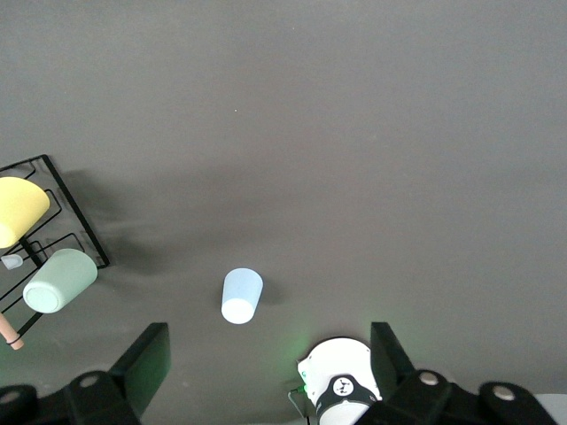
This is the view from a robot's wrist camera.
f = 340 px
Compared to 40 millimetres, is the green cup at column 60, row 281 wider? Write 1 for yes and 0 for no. 1
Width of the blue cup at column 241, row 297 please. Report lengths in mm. approx. 66 millimetres
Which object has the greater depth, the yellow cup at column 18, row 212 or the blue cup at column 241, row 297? the blue cup
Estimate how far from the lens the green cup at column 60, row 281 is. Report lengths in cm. approx. 50.4 centimetres
